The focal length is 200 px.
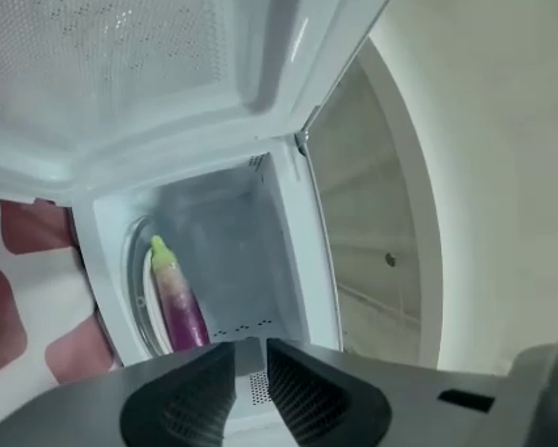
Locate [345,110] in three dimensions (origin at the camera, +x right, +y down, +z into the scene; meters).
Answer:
(1.107, -1.826, 3.021)

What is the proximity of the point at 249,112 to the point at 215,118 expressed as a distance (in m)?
0.02

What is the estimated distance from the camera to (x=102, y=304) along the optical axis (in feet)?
0.44

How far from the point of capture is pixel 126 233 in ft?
0.59

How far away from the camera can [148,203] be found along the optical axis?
0.828 ft

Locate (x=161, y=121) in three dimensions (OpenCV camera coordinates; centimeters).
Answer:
(-7.1, -6.7, 10.5)

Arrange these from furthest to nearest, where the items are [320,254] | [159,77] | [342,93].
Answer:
1. [342,93]
2. [320,254]
3. [159,77]

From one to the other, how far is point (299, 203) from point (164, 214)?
274 millimetres

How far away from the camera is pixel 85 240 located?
0.13m

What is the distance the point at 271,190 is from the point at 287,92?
98 mm

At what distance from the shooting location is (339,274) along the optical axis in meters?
4.17

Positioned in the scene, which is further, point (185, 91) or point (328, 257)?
point (328, 257)

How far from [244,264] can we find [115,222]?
28.9cm

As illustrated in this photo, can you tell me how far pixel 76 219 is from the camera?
0.13 m

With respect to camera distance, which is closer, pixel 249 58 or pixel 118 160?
pixel 249 58

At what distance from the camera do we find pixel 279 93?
10.7 centimetres

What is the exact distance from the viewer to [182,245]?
0.39 metres

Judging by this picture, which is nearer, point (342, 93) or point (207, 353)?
point (207, 353)

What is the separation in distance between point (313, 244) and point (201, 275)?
31.3 cm

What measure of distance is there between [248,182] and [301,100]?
21.9 centimetres

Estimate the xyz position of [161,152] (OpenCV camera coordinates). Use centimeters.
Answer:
(-8.4, -5.4, 12.7)

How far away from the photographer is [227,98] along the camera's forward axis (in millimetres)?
109

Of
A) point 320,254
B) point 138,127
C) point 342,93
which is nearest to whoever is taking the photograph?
point 138,127
